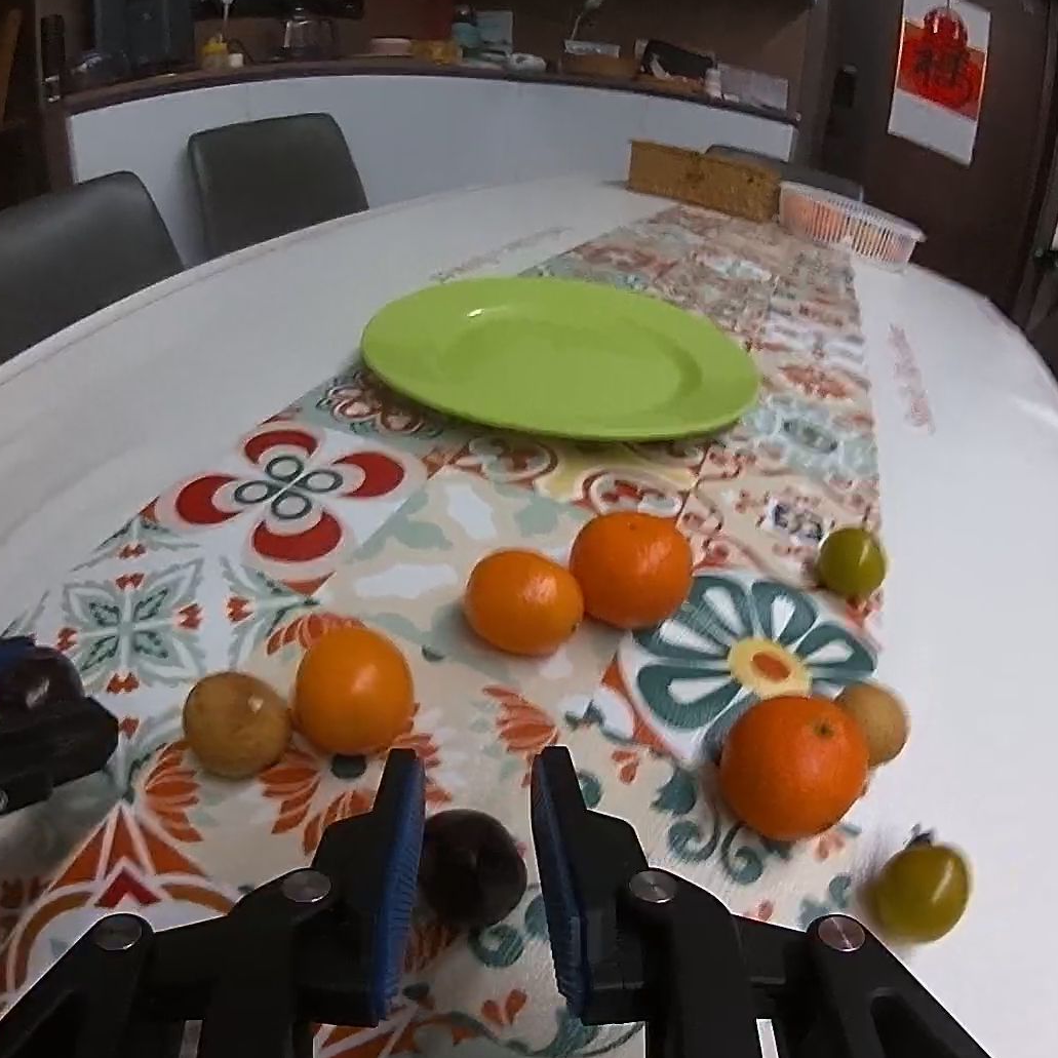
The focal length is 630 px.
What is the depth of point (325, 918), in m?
0.075
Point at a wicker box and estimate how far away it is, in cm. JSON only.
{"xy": [675, 173], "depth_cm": 85.4}
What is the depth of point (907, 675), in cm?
19.2
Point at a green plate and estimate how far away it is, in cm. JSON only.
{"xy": [567, 359], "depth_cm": 33.9}
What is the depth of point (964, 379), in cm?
42.6
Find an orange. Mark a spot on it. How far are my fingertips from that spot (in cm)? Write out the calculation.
Where the fingertips would meet: at (483, 770), depth ≈ 12.9 cm
Orange: at (521, 604), depth ≈ 17.9 cm
Forward = object depth − fingertip depth = 17.9 − 12.9 = 5.0 cm
Right of the fingertips ≈ 1.1 cm
Down from the fingertips ≈ -3.4 cm
Distance = √(forward² + right² + down²) = √(5.0² + 1.1² + (-3.4)²) = 6.1 cm
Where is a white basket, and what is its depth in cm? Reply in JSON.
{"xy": [818, 216], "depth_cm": 73.9}
